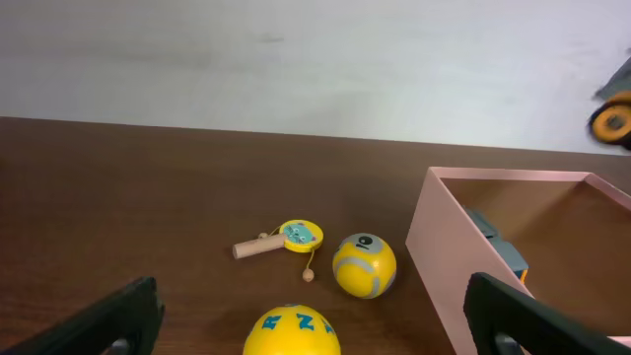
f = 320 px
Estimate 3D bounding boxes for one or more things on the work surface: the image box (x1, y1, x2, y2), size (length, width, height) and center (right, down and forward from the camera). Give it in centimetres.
1. yellow ball: [332, 233, 396, 299], [5.3, 3.6, 5.7], [4.2, 8.8, 28.8] cm

